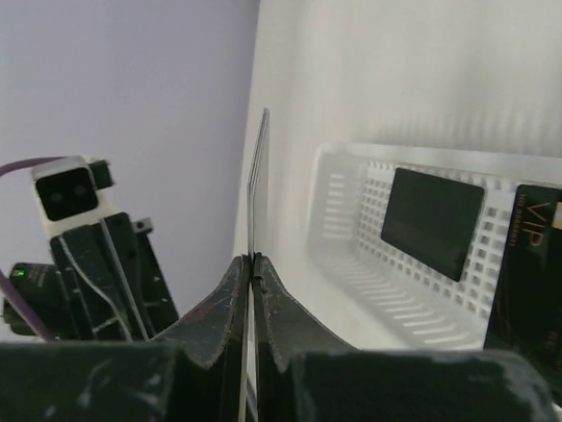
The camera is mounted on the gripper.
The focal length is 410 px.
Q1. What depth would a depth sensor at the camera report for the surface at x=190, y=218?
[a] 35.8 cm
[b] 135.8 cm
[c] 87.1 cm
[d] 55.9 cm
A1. [c] 87.1 cm

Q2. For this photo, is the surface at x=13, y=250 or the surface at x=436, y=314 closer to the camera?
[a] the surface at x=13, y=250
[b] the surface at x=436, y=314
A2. [b] the surface at x=436, y=314

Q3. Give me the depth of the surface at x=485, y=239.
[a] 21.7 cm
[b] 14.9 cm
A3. [a] 21.7 cm

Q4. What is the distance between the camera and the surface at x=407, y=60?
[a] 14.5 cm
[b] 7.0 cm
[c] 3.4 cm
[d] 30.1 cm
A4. [d] 30.1 cm

